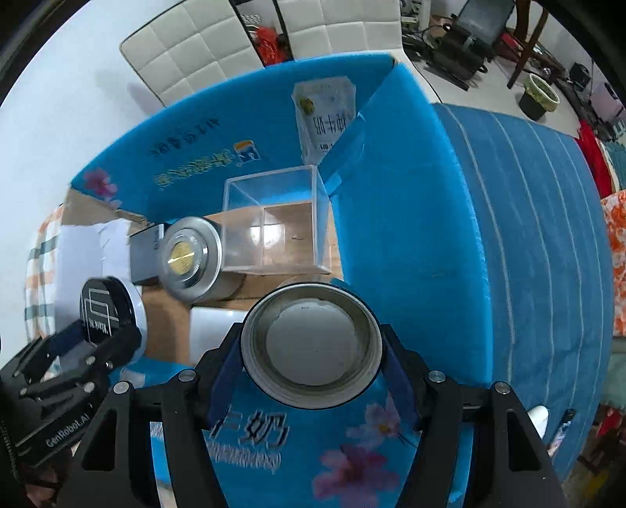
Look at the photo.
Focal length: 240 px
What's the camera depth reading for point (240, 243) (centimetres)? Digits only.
18.3
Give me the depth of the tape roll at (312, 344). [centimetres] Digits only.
10.3
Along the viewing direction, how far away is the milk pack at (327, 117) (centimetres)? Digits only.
14.5
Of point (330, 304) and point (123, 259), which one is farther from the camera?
point (123, 259)
